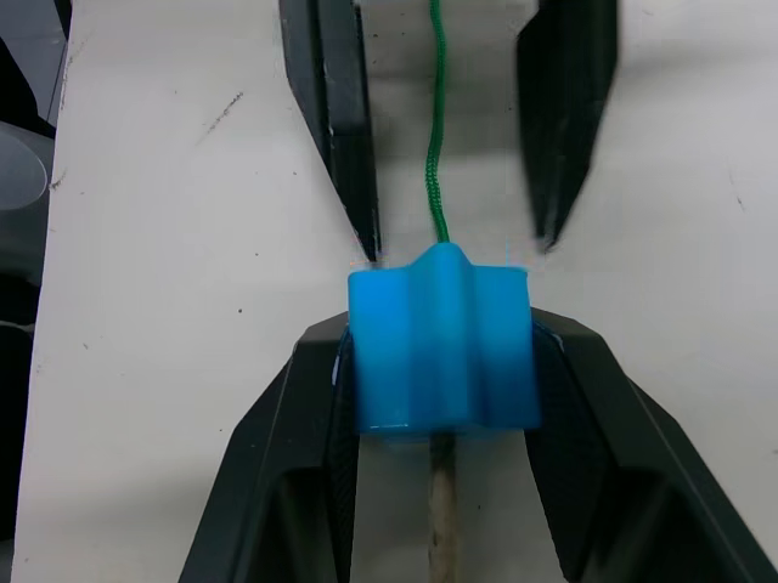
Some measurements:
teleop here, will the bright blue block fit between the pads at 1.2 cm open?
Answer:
no
